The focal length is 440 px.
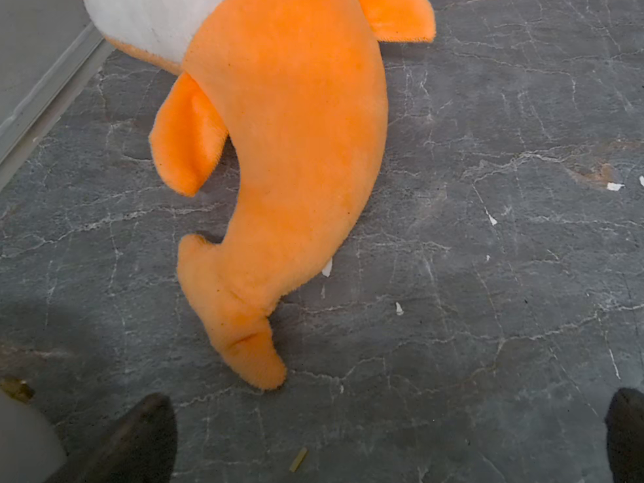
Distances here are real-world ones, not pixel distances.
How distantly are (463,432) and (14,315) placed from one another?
0.166 m

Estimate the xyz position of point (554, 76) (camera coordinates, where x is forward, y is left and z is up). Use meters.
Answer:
(0.208, -0.123, 0.081)

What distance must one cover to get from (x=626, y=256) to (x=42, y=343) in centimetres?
22.1

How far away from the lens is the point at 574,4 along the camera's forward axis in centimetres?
23.2

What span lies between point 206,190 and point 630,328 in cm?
17.7

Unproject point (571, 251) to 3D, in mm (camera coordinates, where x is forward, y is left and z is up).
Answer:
(166, -101, -4)

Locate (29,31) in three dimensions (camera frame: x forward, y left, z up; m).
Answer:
(0.300, 0.185, 0.128)

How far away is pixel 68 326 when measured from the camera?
18.3 centimetres

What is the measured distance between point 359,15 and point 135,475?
0.492ft

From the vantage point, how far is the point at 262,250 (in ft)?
0.499

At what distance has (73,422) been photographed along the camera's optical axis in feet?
0.548

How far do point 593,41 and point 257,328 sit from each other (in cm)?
22.5

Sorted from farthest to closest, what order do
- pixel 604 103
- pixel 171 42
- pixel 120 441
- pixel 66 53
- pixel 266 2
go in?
pixel 66 53
pixel 604 103
pixel 171 42
pixel 266 2
pixel 120 441

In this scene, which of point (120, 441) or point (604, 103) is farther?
point (604, 103)

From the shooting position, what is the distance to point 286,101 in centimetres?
15.1

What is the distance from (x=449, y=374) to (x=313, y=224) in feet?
0.221

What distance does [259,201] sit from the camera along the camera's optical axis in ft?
0.506

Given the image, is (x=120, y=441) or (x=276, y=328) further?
(x=276, y=328)

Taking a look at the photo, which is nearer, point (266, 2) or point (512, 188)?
point (266, 2)

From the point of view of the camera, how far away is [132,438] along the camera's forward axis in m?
0.088

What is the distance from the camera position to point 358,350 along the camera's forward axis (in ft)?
0.532

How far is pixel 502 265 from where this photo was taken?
168mm

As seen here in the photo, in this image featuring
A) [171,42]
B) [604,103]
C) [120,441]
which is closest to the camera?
[120,441]
